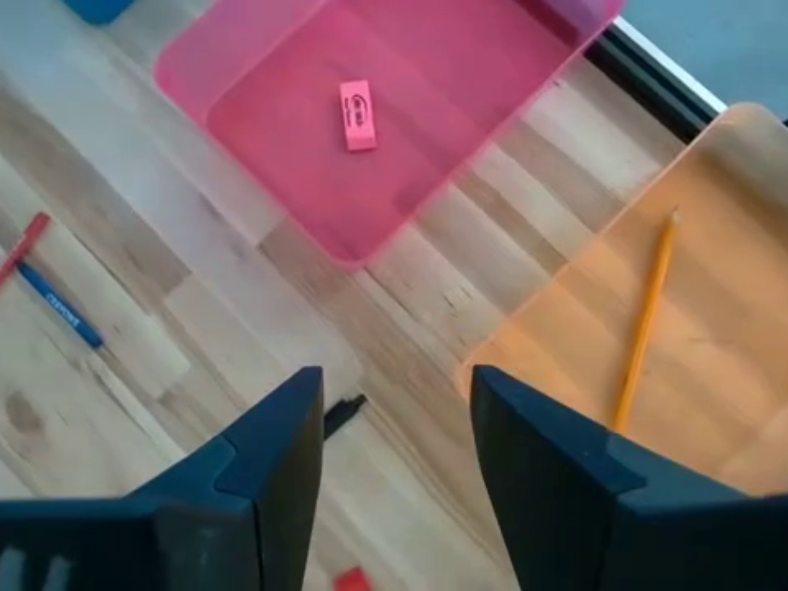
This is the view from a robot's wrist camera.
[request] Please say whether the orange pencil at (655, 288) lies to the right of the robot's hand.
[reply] Yes
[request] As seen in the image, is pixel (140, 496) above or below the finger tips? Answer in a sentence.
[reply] In the image, pixel (140, 496) is below the finger tips.
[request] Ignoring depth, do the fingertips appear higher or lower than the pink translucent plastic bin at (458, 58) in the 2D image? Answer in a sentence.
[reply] The fingertips are lower in the 2D image.
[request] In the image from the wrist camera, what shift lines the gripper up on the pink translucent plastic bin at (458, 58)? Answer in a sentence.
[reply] In the wrist camera view, aligning the jaws with the pink translucent plastic bin takes a move of 6.8 cm right and 8.4 cm up.
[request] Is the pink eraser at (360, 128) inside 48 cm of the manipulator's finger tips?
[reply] Yes
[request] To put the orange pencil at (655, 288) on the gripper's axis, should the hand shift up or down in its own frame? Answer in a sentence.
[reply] For pointing at the orange pencil at (655, 288), the required vertical shift in gripper coordinates is down.
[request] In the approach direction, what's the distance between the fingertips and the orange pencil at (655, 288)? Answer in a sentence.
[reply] Counting only the direction the gripper points, the orange pencil at (655, 288) is ahead of the jaw tips by 24.8 cm.
